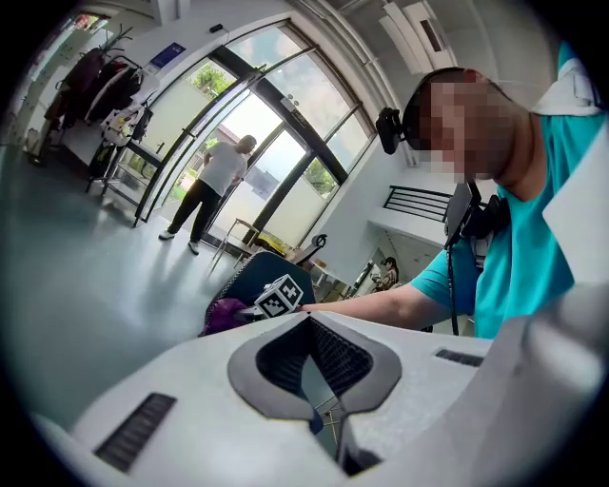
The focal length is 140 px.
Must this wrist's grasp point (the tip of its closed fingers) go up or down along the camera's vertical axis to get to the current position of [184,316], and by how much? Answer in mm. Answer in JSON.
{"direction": "down", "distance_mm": 514}

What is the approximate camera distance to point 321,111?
241.3cm

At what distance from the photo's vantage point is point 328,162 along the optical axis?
9.150 ft

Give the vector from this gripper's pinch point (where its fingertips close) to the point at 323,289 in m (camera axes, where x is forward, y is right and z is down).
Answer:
(3.020, 0.370, 1.026)

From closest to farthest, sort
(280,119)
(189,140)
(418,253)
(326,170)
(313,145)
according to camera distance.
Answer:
(189,140) → (280,119) → (313,145) → (326,170) → (418,253)

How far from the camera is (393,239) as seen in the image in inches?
168.16

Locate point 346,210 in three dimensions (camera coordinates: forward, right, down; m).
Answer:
(3.163, 0.922, -0.707)

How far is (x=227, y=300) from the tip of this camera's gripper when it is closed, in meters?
0.354

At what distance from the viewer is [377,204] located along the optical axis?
11.937 ft

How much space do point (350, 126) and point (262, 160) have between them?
239.4 cm

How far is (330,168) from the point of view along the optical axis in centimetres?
288.0

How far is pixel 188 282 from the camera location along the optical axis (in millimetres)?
1161

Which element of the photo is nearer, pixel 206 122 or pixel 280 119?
pixel 206 122

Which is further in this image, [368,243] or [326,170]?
[368,243]

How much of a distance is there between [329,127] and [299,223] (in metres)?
2.217

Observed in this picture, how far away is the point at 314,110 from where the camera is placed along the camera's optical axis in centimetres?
234.1

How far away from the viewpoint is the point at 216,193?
159.0 cm

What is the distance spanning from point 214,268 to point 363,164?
11.881 ft

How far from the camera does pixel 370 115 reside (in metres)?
2.887

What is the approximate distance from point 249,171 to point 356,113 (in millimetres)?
3068

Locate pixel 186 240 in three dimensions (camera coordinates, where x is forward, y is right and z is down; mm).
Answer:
(1777, -1783, -23)

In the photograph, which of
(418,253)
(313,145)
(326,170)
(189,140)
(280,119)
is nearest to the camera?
(189,140)

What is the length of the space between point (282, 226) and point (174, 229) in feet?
6.040

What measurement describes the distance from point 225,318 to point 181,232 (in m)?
2.318

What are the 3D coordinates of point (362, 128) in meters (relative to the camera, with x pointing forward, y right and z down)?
(3.040, 1.450, -2.940)

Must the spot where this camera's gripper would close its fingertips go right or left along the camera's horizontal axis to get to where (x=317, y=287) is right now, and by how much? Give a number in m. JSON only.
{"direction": "right", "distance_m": 0.184}

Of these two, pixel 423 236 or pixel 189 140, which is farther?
pixel 423 236
